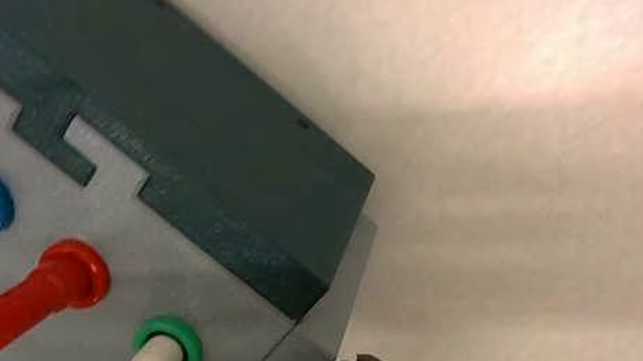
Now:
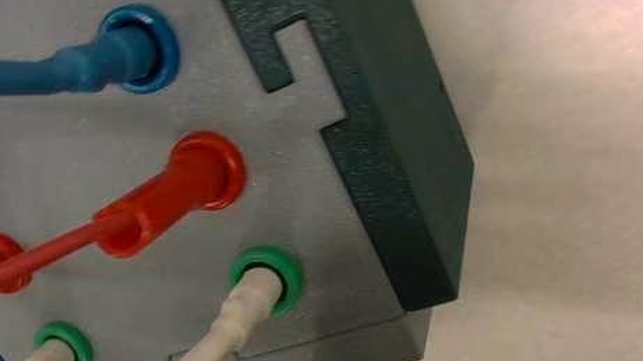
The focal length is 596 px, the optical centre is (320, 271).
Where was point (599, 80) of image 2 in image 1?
[401, 265]
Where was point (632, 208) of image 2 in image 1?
out of view
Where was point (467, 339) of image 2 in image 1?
out of view
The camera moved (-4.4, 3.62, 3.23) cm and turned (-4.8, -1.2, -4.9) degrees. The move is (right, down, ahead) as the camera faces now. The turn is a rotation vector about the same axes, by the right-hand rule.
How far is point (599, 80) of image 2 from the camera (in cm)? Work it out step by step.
Match in image 1: (401, 265)
Lens distortion: small
Corrected for the turn = (401, 265) rotated by (4.8, 1.2, 4.9) degrees = (416, 222)
Shift in x = 416 - 599 = -183 px
Pixels from centre = 416 - 320 = 96 px
Depth = (focal length * move right - pixels from centre * move ahead) / shift = (596 * (-4.4) - 96 * 3.23) / (-183) = (-2622.4 - 310.08) / (-183) = -2932.48 / (-183) = 16.0 cm
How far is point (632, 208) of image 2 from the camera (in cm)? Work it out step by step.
Match in image 1: out of view, so can't triangulate
Estimated depth: about 17.3 cm
